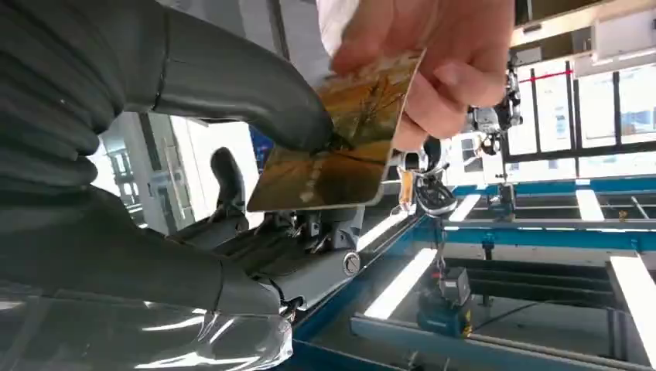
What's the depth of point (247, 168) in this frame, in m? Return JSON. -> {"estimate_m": 4.015}
